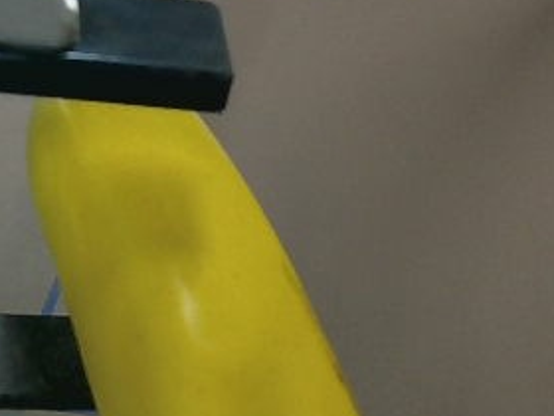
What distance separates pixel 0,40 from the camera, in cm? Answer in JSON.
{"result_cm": 14.9}
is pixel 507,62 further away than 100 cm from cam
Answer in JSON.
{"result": false}
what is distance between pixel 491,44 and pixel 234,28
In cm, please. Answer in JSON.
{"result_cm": 22.6}
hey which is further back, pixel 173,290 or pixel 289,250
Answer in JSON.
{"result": "pixel 289,250"}
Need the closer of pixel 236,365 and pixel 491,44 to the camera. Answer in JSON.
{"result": "pixel 236,365"}
